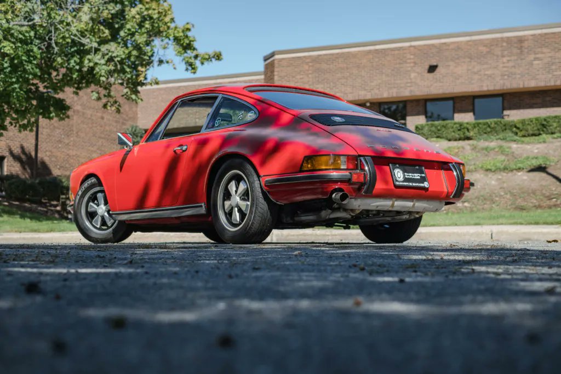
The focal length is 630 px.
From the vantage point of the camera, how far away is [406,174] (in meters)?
5.63

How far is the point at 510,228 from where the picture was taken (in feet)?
29.9

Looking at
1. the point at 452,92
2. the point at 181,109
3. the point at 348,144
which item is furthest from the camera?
the point at 452,92

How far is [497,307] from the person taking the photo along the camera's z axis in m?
2.22

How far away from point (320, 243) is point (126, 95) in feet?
35.6

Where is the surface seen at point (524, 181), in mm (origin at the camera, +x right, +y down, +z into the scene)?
(7081, -159, 18375)

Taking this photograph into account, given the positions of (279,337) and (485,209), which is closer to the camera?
(279,337)

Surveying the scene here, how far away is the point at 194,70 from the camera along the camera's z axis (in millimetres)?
17266

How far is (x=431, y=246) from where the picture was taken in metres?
6.31

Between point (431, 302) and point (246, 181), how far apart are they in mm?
3589

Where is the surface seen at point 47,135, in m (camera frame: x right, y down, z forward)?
(-10.97, -2.43, 29.88)

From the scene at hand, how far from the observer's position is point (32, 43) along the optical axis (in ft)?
50.2

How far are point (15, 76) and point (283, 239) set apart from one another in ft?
29.7

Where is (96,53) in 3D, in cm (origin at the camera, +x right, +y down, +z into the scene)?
(-465, -336, 1597)

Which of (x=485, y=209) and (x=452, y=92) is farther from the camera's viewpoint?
(x=452, y=92)

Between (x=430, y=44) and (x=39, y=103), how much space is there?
55.2 ft

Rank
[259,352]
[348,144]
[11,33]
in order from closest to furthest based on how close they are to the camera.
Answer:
[259,352] < [348,144] < [11,33]

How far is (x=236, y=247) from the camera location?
5.48 metres

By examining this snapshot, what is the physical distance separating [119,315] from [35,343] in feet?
1.32

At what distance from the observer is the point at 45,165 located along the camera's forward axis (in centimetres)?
2950

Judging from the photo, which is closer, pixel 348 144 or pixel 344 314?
pixel 344 314

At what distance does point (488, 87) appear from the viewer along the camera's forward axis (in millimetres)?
26562

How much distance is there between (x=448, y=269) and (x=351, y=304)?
1.45 m
